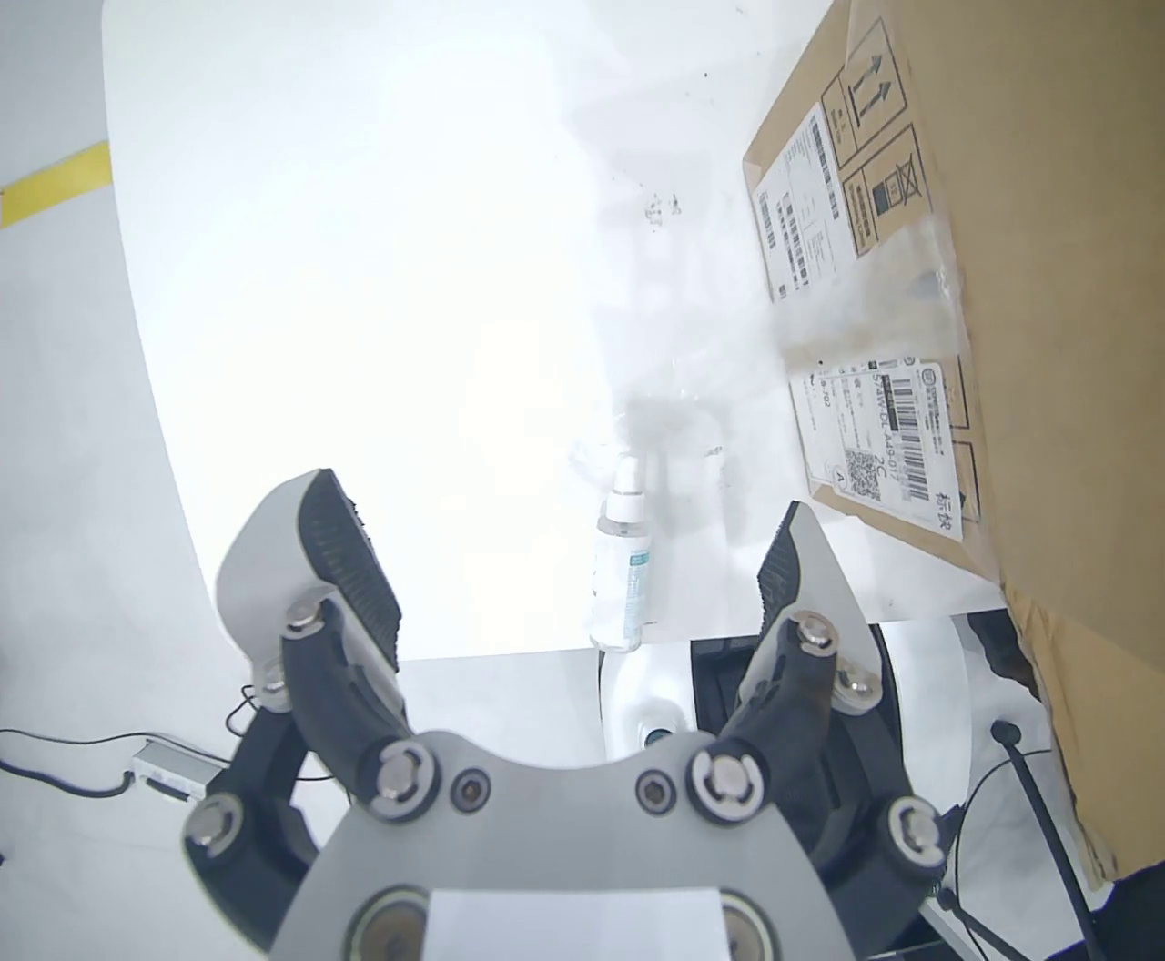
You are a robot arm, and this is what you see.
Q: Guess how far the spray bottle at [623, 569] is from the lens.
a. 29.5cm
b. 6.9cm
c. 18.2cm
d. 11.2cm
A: a. 29.5cm
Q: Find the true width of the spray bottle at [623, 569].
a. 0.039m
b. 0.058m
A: a. 0.039m
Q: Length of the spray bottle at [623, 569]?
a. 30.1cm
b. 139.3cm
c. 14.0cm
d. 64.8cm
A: c. 14.0cm
